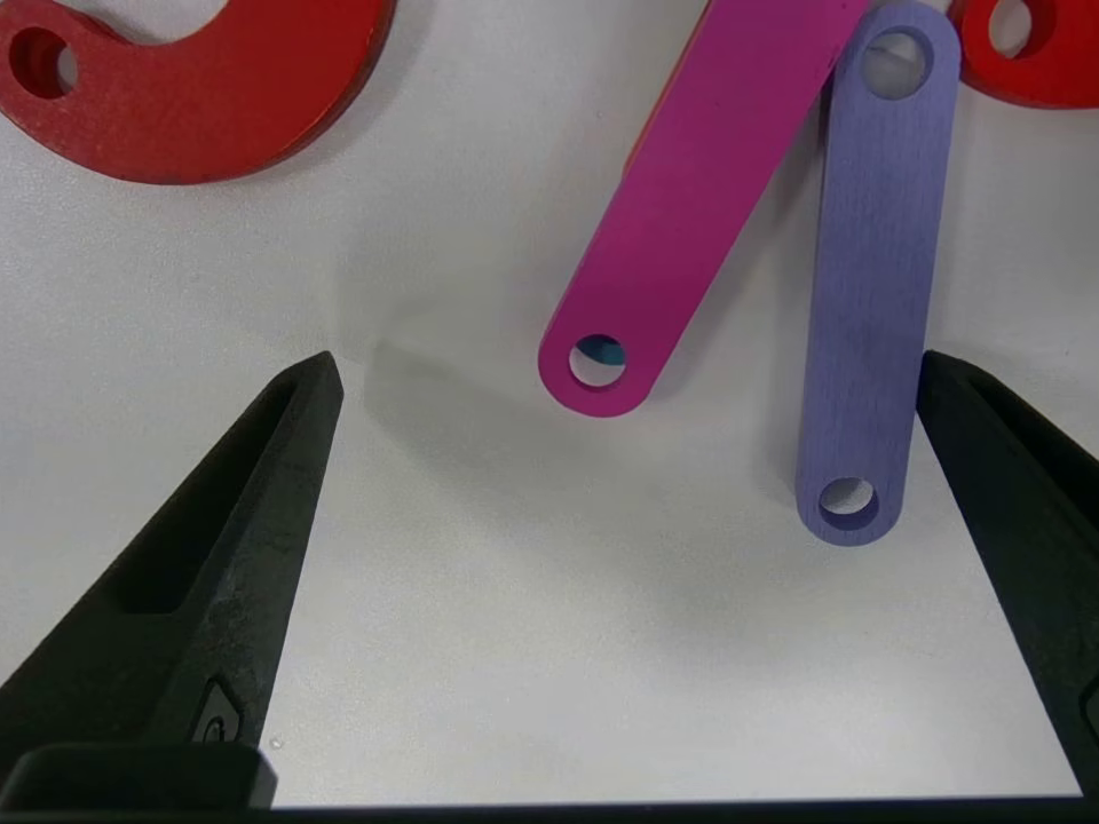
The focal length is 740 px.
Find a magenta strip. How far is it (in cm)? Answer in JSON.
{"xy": [698, 193], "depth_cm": 11.5}
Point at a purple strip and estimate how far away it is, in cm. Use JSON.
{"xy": [870, 286], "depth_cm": 12.2}
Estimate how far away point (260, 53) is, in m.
0.11
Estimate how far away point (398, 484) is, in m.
0.14
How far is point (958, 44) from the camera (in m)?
0.11
